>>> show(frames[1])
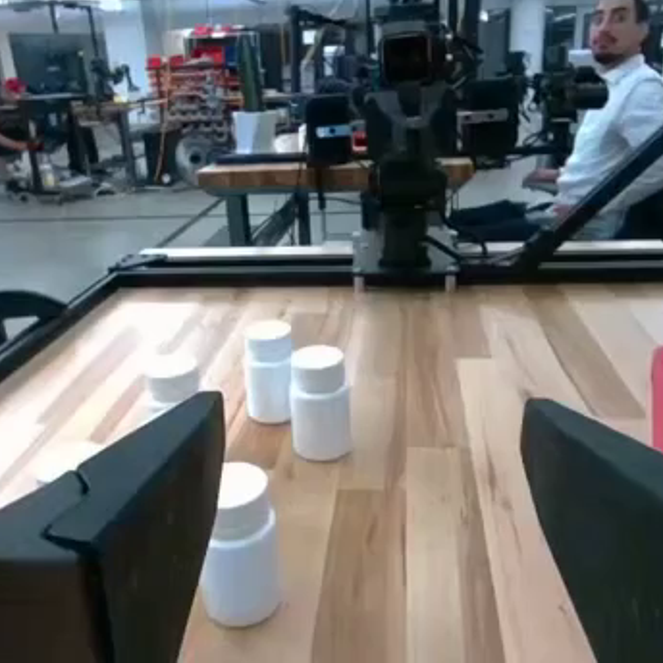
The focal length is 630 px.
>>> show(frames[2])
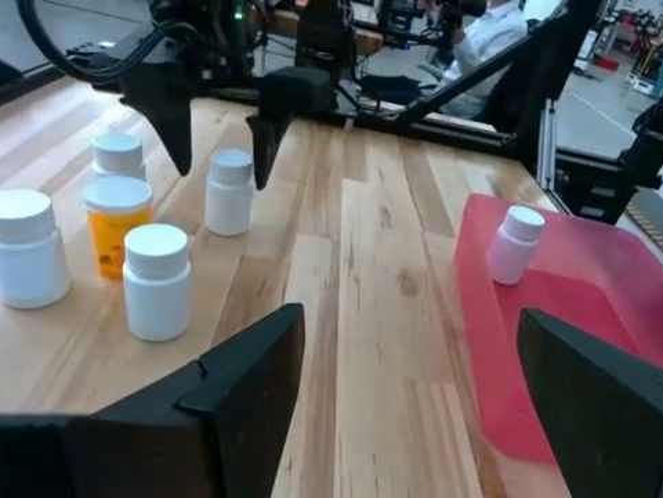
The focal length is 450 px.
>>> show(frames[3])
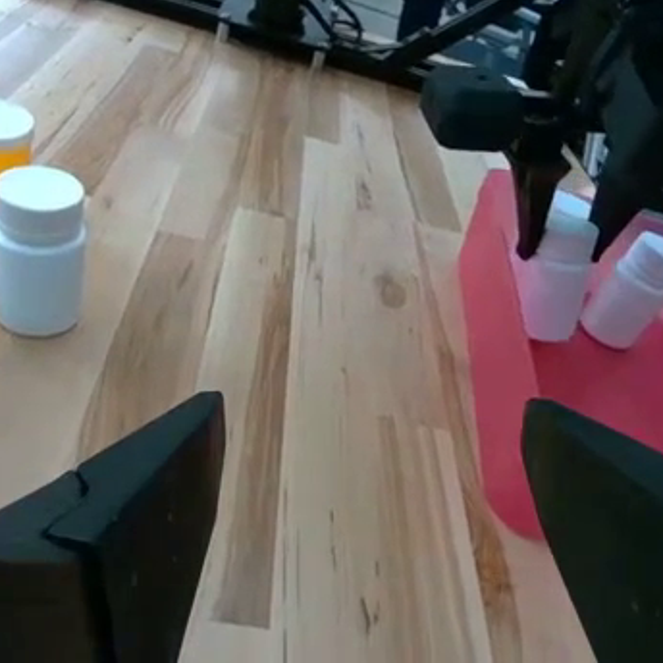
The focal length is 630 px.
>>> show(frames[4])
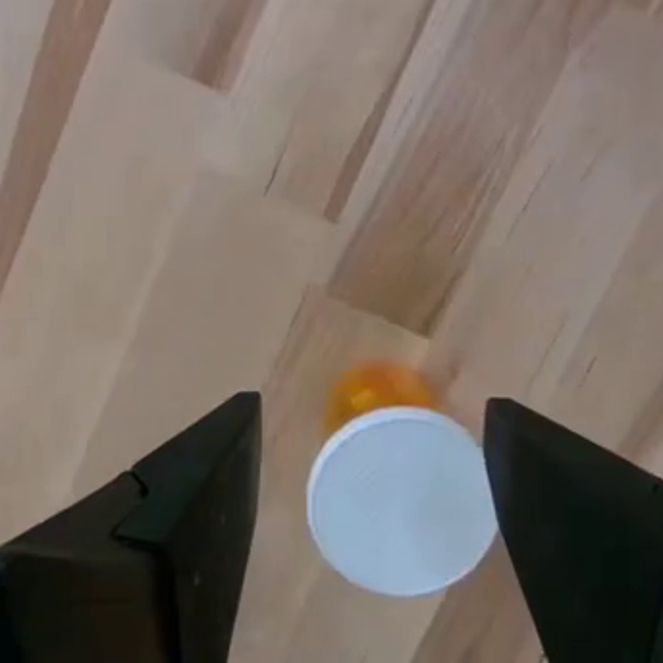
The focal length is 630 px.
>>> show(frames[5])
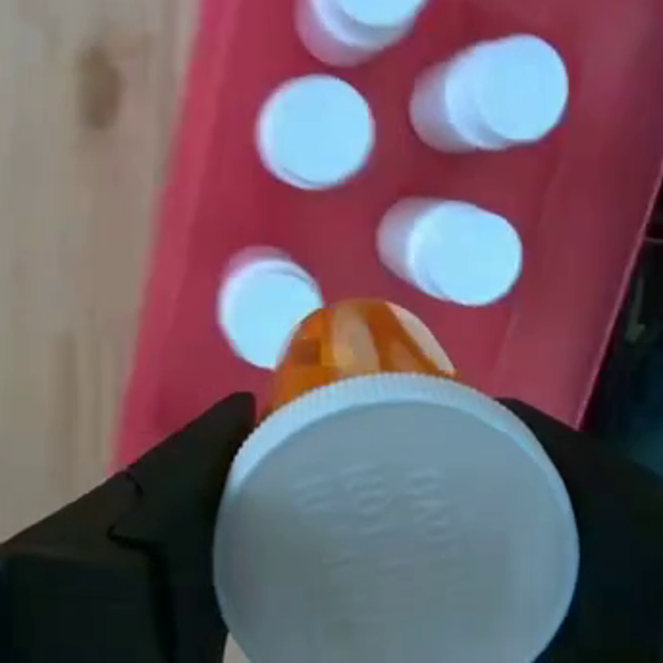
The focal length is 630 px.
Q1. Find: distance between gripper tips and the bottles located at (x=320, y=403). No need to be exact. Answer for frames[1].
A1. 31 cm

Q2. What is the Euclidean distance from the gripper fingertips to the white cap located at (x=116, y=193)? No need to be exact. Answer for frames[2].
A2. 29 cm

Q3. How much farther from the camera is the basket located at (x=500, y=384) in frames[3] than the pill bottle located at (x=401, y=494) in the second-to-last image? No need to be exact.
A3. 16 cm

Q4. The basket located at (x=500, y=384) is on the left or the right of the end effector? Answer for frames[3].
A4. right

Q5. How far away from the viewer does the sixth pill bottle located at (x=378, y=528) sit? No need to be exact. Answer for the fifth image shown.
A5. 7 cm

